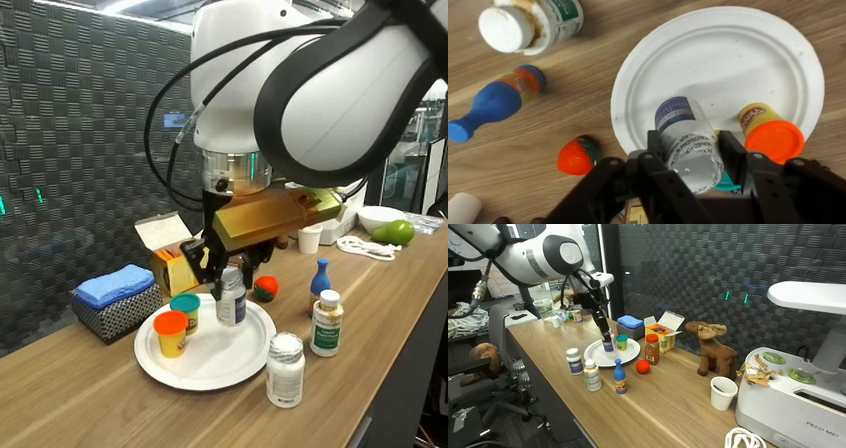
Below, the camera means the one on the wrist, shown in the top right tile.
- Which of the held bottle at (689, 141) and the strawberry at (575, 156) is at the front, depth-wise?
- The held bottle
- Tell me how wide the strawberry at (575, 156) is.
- 4.4 cm
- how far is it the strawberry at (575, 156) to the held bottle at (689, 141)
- 16.5 cm
